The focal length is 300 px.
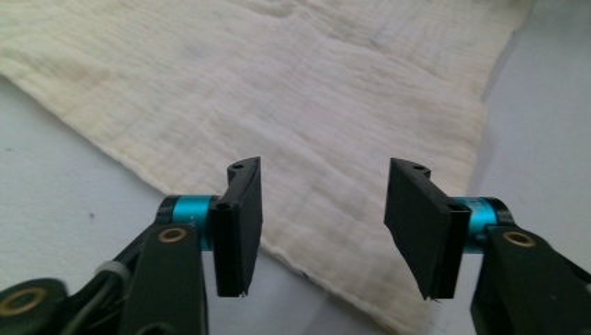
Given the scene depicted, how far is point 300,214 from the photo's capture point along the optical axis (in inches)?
5.04

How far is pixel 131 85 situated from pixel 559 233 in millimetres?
218

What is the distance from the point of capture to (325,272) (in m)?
0.12

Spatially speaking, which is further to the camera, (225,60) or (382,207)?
(225,60)

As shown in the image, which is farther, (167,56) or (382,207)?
(167,56)

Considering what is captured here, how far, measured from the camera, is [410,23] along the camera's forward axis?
208 millimetres

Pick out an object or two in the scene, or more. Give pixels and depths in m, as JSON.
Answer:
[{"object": "cloth", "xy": [279, 105], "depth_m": 0.159}]

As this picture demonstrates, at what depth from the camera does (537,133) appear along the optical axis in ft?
0.54

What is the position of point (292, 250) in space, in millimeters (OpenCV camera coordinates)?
(-2, 33, 119)

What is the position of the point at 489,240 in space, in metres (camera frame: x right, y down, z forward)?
(0.043, 0.016, 0.067)

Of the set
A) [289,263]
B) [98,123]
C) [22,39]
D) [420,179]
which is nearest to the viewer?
[420,179]

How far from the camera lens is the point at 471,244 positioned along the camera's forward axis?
0.07 m

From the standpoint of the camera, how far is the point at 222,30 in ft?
0.62

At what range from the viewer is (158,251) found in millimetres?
62

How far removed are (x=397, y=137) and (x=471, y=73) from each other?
77 mm

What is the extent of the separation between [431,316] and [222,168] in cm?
10.3

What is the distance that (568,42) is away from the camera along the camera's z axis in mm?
211

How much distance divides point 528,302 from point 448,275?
2.0cm
